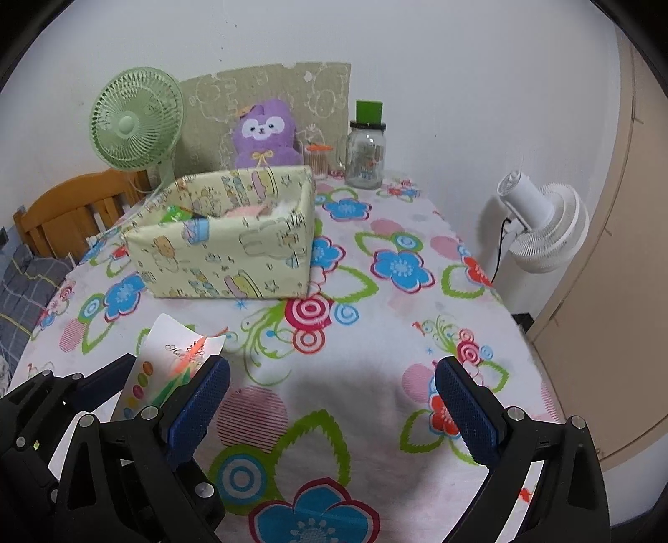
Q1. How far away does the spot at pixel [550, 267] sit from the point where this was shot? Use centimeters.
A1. I'd say 47.9 centimeters.

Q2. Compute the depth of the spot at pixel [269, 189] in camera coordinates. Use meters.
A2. The spot at pixel [269, 189] sits about 0.328 meters away.

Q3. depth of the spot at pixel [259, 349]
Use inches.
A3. Close to 8.9 inches.

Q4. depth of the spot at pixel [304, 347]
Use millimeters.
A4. About 228 millimeters.

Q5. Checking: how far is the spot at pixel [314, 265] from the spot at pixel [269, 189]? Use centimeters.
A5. My estimate is 12.6 centimeters.

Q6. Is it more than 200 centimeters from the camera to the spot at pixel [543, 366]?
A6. nope

